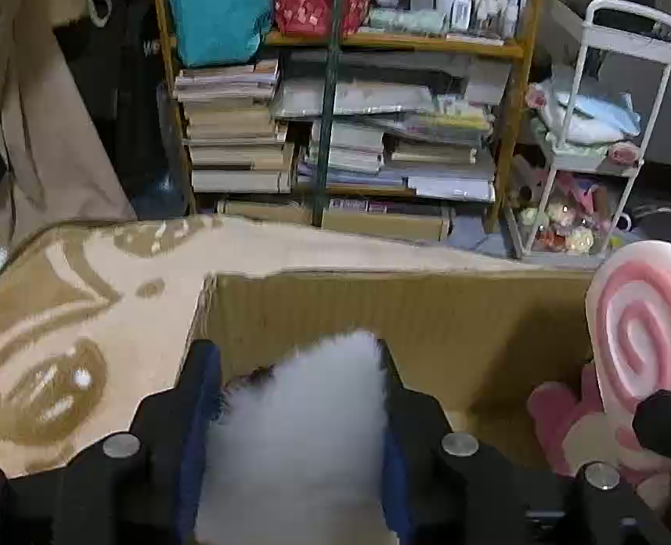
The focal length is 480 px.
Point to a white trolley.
<589, 142>
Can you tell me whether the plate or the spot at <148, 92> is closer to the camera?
I can't find the plate in this picture.
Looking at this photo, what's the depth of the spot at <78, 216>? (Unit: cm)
From the viewpoint of this photo, the spot at <78, 216> is 89.7 centimeters away.
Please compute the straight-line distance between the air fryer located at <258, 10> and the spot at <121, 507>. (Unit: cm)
I'd need a view that shows the air fryer, and this one doesn't.
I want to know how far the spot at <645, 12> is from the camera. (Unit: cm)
The spot at <645, 12> appears at a camera distance of 56.2 centimeters.
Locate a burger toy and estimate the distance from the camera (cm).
The camera can't see the burger toy from here.
